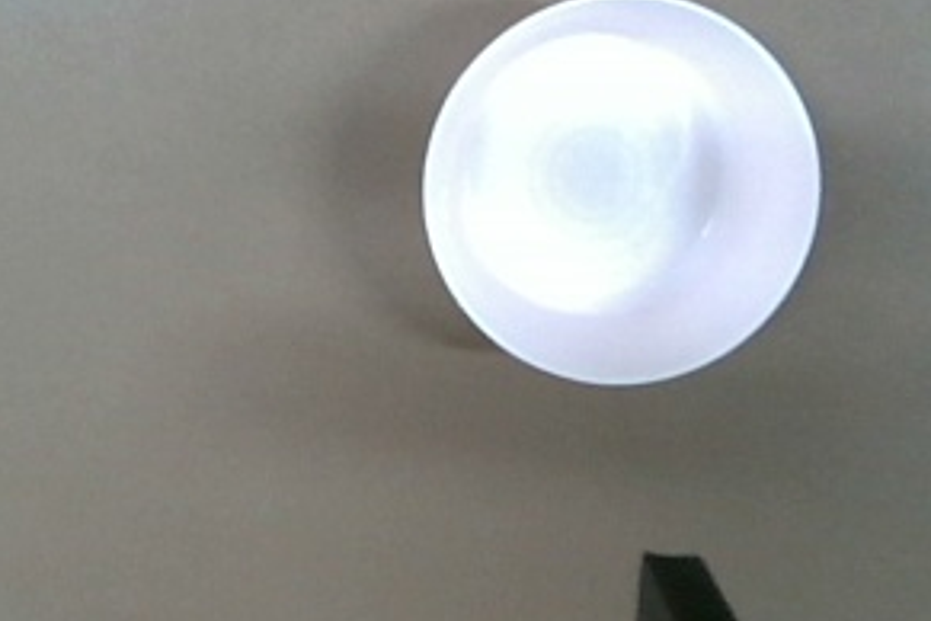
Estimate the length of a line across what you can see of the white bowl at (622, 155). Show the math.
Physical size ~ 12.1 cm
Edges: (423, 187), (817, 187)
Apparent size = 817 - 423 = 394 px
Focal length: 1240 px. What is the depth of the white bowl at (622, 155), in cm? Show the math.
Depth = focal length * physical size / apparent size = 1240 * 12.1 / 394 = 38.1 cm
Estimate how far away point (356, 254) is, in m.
0.415
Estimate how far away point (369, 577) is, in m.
0.424
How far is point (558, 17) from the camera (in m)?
0.379
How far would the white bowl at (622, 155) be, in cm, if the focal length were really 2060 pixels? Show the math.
Depth = focal length * physical size / apparent size = 2060 * 12.1 / 394 = 63.3 cm
